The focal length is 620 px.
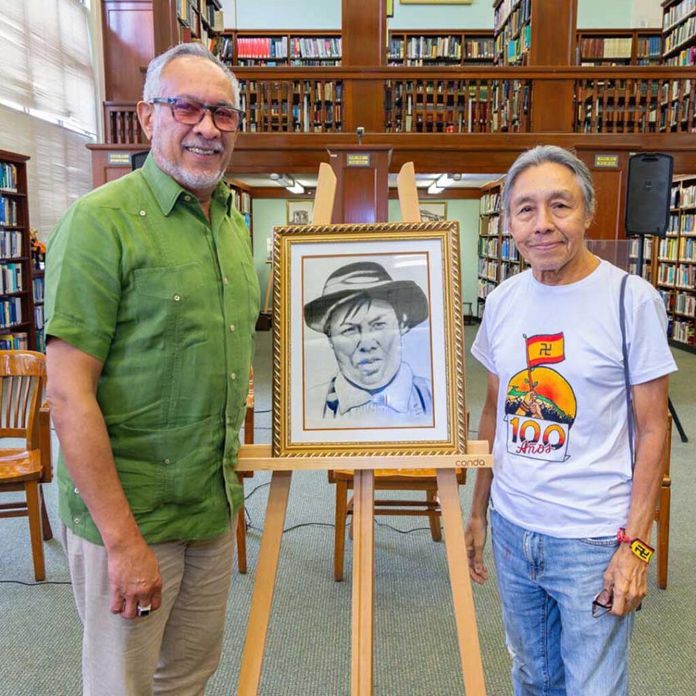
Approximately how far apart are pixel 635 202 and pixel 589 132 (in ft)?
7.36

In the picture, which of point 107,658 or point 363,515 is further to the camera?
point 363,515

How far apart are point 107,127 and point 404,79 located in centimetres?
294

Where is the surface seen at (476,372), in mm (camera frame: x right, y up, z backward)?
(1368, -263, -6559)

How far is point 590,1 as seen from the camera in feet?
30.9

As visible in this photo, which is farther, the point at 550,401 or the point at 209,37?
the point at 209,37

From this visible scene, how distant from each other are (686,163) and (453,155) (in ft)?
7.38

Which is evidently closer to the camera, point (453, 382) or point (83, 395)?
point (83, 395)

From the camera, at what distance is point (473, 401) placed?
5.34 meters

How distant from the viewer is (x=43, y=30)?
6684 mm

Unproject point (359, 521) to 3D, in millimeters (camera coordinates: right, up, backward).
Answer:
(24, -378, -1344)

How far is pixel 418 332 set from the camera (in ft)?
4.31

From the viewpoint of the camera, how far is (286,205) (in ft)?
35.7

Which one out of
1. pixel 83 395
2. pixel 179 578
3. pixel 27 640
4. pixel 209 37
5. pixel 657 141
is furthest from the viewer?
pixel 209 37

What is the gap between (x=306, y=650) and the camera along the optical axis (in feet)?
6.79

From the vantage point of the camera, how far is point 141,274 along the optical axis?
3.54ft

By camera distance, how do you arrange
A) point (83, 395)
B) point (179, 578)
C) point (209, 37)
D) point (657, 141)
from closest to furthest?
point (83, 395) < point (179, 578) < point (657, 141) < point (209, 37)

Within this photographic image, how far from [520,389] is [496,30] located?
342 inches

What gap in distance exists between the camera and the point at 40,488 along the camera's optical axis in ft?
9.03

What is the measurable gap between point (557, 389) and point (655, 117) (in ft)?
23.2

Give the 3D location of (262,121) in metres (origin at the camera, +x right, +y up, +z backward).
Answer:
(-0.87, 2.31, -6.28)

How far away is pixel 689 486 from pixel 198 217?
3.38 metres

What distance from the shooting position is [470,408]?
16.3 ft
